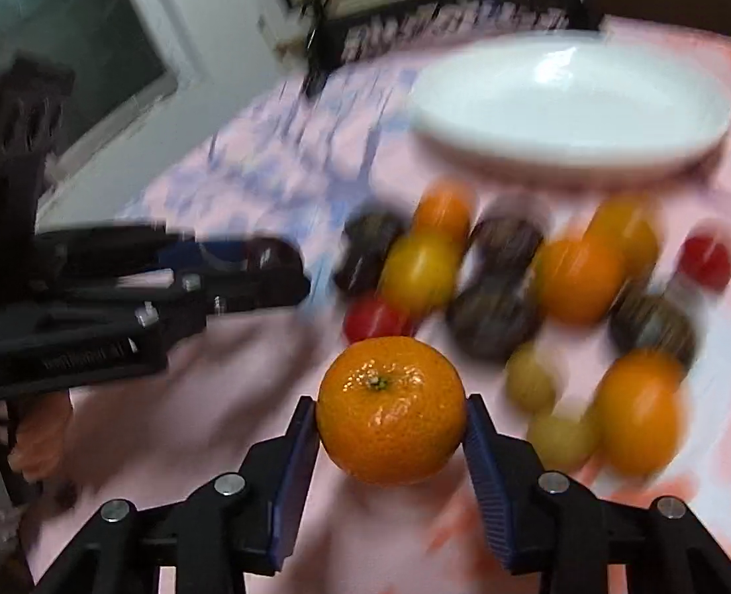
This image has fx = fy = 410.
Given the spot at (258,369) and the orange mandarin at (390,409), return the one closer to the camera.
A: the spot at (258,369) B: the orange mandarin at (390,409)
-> B
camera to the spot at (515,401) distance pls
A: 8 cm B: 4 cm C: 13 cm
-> C
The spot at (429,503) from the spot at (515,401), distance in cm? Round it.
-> 5 cm.
